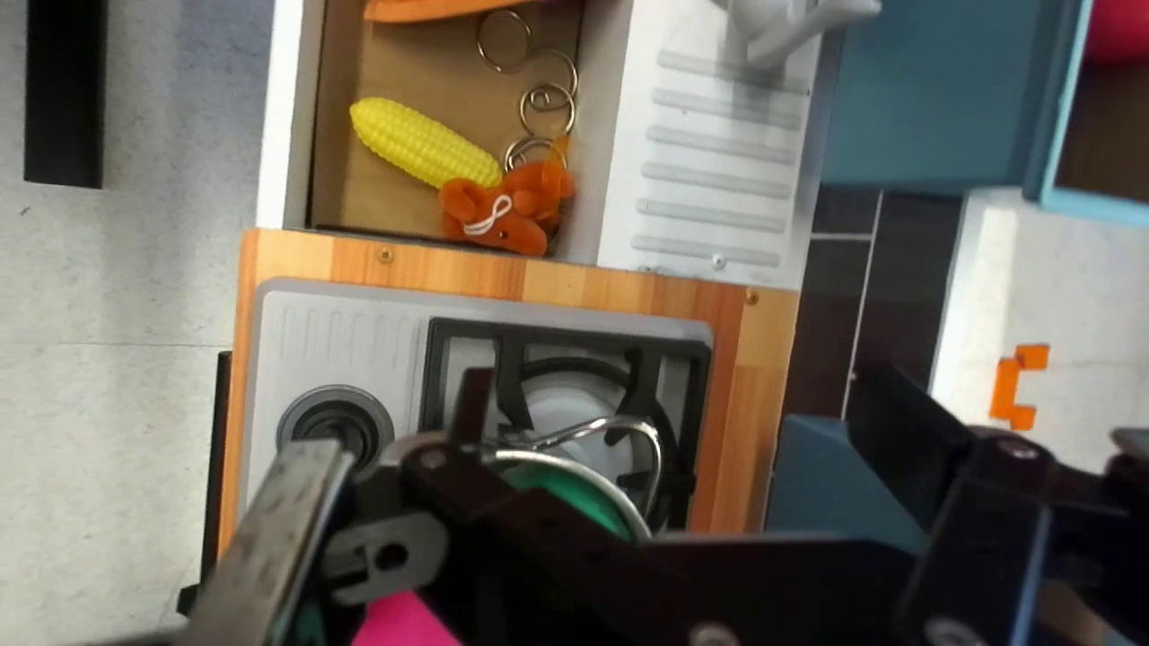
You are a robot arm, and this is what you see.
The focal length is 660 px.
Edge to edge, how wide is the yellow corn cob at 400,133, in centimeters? Around 3.1 cm
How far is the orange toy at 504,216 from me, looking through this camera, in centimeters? Around 33.9 cm
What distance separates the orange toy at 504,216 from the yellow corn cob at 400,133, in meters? Around 0.071 m
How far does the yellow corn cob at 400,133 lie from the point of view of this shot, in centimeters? Around 34.4 cm
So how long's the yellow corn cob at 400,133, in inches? Around 3.3 in
